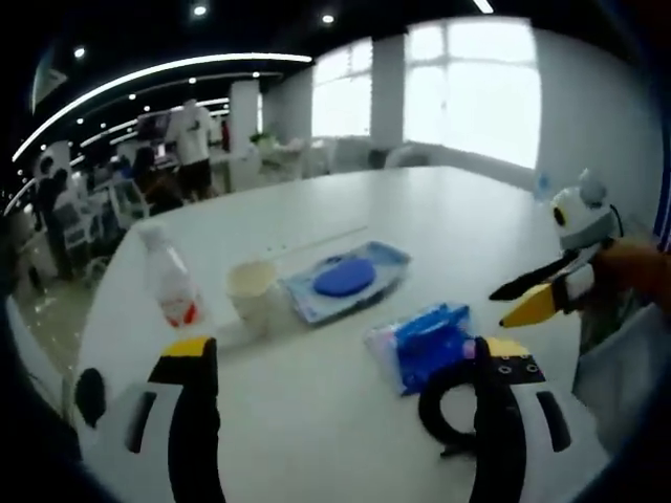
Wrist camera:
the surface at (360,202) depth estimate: 74.9 cm
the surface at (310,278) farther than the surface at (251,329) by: 10.4 cm
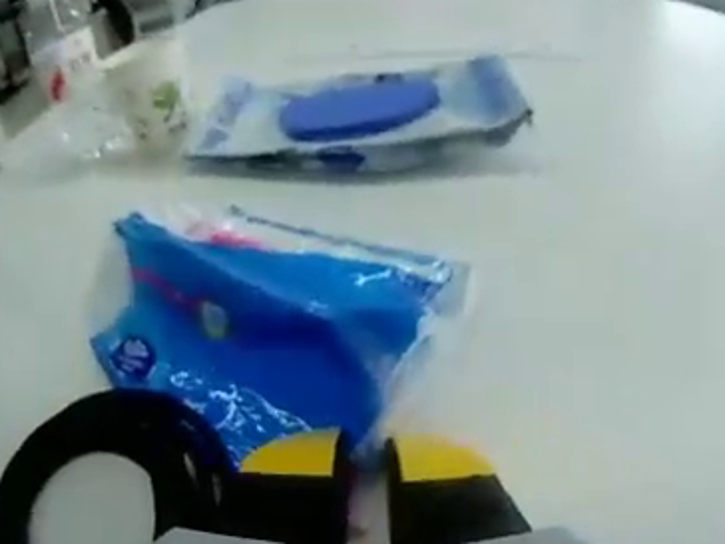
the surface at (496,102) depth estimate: 21.3 cm
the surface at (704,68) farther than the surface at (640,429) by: 21.0 cm
